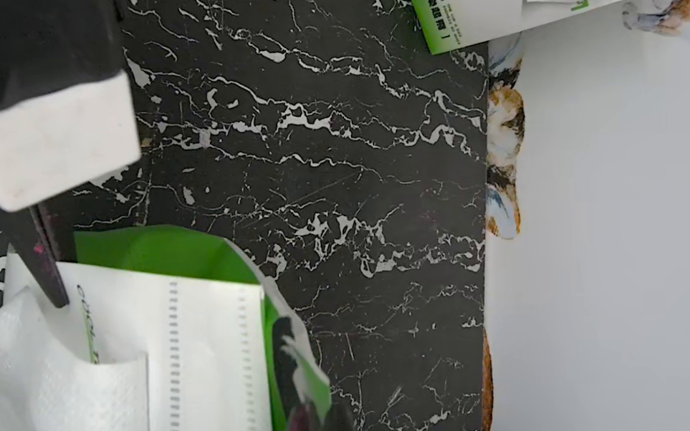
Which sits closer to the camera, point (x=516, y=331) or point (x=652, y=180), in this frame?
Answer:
point (x=652, y=180)
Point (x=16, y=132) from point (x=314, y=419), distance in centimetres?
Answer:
~7 centimetres
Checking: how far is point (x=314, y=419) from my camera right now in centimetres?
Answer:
~9 centimetres
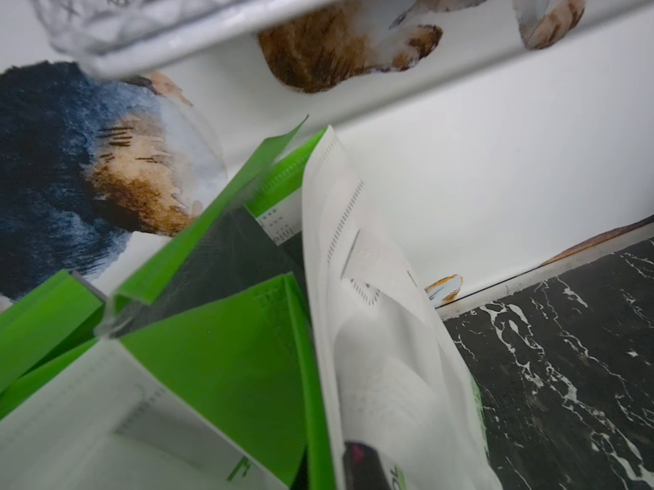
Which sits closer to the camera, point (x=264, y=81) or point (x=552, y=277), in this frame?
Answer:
point (x=264, y=81)
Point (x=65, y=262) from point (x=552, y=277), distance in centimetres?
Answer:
~47 centimetres
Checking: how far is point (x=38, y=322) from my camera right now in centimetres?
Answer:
~10 centimetres
